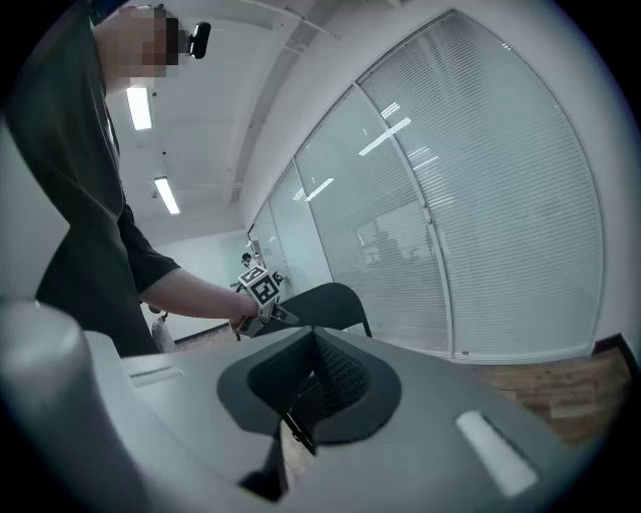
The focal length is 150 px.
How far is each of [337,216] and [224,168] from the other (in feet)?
9.736

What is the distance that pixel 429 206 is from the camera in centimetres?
82.4

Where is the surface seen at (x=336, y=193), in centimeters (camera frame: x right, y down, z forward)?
(17.4, -60.1, 140.8)

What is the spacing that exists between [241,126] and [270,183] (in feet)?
3.569

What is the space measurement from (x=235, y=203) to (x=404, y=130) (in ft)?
14.852

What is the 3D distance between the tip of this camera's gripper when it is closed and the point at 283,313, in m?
0.306

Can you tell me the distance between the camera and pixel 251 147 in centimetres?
244.9

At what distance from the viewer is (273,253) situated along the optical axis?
118.61 inches

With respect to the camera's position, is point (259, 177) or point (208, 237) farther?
point (208, 237)

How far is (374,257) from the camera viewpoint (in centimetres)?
125.5

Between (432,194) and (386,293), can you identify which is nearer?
(432,194)

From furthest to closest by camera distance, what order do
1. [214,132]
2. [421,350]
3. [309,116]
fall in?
1. [214,132]
2. [309,116]
3. [421,350]

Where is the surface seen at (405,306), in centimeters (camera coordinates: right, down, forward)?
(71.9, 41.8, 112.0)

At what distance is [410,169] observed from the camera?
0.840 m

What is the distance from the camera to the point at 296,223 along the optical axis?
2.074 meters

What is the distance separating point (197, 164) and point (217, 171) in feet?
1.645

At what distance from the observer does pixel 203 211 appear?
3.538 m

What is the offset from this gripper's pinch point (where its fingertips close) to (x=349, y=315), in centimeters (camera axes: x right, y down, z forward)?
(12.8, 18.1, 46.0)

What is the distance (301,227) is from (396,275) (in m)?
1.323

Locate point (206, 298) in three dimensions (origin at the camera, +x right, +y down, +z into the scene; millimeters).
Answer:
(-237, 91, 275)

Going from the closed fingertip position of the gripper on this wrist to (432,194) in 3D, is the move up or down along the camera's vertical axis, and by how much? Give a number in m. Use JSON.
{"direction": "up", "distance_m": 0.437}

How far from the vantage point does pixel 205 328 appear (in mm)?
3280

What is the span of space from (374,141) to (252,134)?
2376mm

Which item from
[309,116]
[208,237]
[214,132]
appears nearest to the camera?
[309,116]

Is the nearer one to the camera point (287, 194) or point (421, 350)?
point (421, 350)

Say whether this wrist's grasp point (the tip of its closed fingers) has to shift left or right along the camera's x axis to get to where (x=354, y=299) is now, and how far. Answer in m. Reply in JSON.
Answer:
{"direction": "right", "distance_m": 0.153}

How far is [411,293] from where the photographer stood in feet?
3.464
